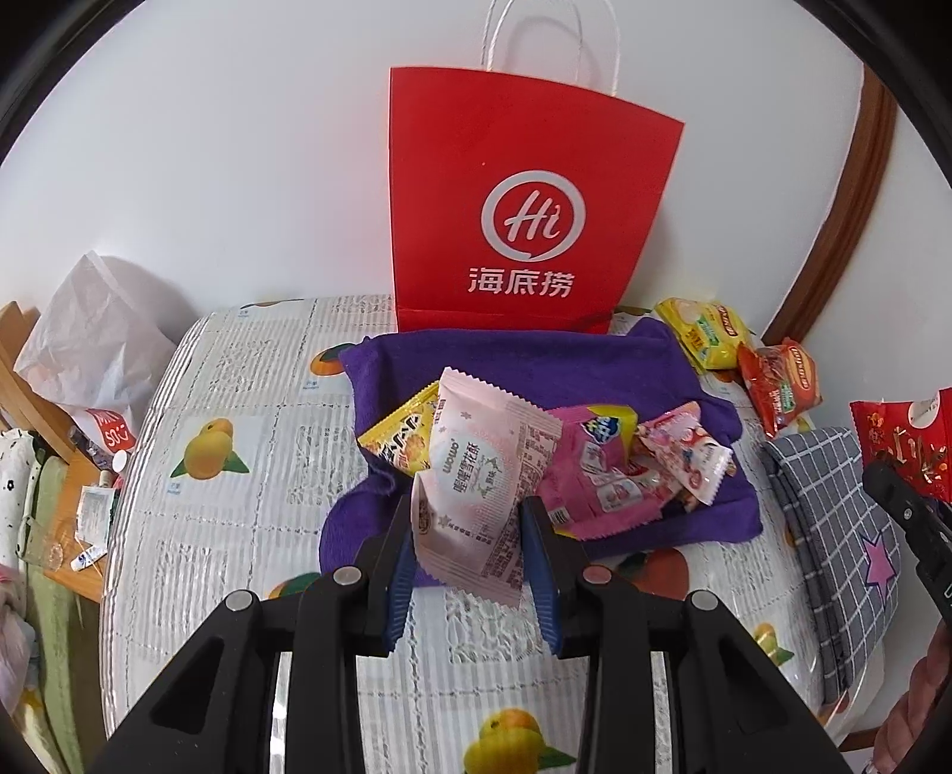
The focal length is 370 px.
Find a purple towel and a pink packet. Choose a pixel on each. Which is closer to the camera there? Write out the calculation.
Purple towel: pixel (642, 369), depth ≈ 37.0 cm
Pink packet: pixel (491, 442), depth ≈ 12.2 cm
Comparison: 12.2 < 37.0
Closer: pink packet
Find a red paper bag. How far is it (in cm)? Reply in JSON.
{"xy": [527, 189], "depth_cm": 23.5}
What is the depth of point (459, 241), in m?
0.272
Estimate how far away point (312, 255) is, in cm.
37.5
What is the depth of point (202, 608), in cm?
19.0
